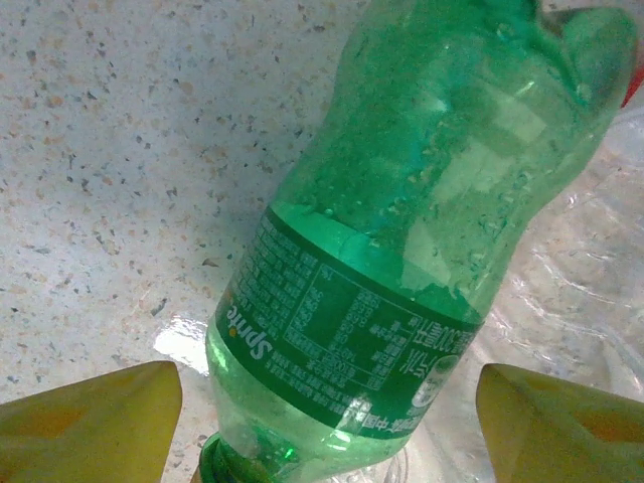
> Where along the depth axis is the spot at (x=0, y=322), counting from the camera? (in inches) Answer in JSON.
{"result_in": 5.3}
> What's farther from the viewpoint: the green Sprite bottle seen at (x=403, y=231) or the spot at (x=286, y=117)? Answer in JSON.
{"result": "spot at (x=286, y=117)"}
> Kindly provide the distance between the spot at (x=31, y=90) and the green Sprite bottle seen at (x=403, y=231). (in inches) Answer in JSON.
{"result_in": 4.8}
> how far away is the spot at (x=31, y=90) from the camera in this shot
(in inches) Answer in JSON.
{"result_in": 4.7}
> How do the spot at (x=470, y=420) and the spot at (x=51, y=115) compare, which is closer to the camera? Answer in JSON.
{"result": "spot at (x=51, y=115)"}
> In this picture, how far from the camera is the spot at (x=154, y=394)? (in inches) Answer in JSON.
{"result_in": 3.2}
